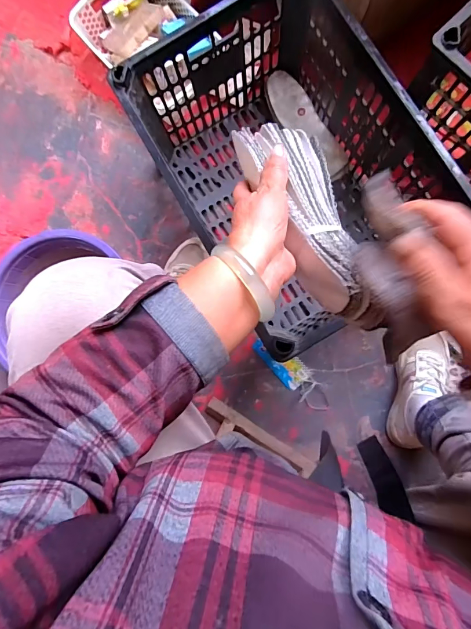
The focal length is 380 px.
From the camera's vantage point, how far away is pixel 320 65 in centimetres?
63.6

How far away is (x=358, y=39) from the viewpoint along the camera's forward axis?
509 mm

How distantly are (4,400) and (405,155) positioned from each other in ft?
1.988

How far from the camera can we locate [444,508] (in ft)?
1.278

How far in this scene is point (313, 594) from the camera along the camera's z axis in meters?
0.197

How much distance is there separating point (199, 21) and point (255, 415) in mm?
690

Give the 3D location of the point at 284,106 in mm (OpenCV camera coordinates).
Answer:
(100, -420, 734)

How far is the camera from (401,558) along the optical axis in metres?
0.232

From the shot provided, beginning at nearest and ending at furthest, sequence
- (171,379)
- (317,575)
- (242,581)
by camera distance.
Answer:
(242,581) < (317,575) < (171,379)

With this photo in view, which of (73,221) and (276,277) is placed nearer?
(276,277)

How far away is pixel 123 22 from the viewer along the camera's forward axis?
0.767 metres

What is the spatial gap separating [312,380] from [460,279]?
0.556 meters

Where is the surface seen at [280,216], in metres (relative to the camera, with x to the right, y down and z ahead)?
(0.038, -0.083, 0.312)

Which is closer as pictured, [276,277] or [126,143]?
[276,277]

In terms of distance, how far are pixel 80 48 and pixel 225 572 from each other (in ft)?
3.357

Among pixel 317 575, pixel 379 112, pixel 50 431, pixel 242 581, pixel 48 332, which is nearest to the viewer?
pixel 242 581

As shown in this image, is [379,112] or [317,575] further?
[379,112]

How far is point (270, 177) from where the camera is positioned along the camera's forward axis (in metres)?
0.325

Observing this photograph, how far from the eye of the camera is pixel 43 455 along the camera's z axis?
224mm

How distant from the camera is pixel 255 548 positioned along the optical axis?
8.12 inches

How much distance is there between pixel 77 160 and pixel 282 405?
0.692 m

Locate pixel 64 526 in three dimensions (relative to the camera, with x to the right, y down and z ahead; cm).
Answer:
(-7.9, 9.8, 18.1)

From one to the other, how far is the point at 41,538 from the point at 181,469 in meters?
0.105
